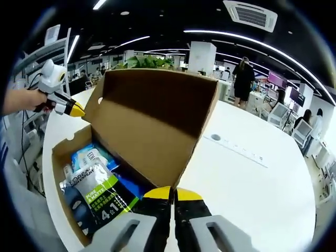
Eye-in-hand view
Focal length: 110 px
- Which is closer to where the photo was taken from, the lid near (157,115) or the point at (111,123)?
- The lid near (157,115)
- From the camera's point of view, is the point at (235,105) or the point at (199,41) farther away?
- The point at (199,41)
- Tell me the distance from the viewpoint to the point at (97,130).
- 24 centimetres
